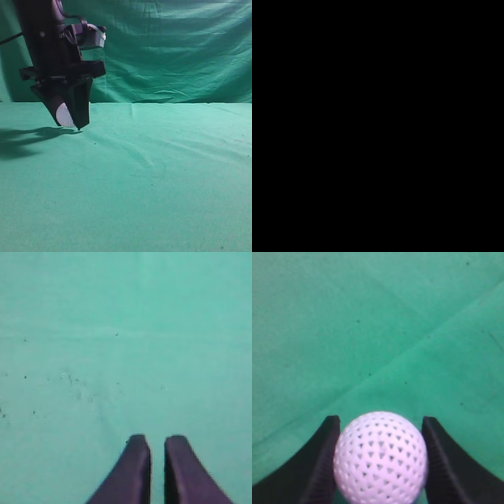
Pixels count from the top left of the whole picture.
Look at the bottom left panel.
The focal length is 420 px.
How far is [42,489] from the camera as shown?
278 millimetres

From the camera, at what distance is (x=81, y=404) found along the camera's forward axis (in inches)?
13.10

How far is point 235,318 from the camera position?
40.5cm

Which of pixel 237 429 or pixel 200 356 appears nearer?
pixel 237 429

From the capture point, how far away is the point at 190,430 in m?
0.305

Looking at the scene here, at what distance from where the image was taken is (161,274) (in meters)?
0.482

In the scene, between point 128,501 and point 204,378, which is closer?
point 128,501

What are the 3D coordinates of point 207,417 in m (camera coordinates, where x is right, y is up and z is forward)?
(0.061, -0.029, 0.313)

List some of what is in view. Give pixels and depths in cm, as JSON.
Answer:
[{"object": "table", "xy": [139, 322], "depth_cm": 41.2}]

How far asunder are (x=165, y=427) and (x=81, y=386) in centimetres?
8.2

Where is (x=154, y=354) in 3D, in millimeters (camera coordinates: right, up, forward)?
(26, 21, 373)

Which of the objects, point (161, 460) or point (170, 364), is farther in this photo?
point (170, 364)

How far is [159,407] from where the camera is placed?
32.4 cm

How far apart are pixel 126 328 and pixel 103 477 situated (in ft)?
0.553

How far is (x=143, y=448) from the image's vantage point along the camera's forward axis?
0.347 feet

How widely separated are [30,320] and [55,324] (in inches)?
1.11

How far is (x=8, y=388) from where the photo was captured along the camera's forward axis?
1.158 ft

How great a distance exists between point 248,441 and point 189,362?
0.094m
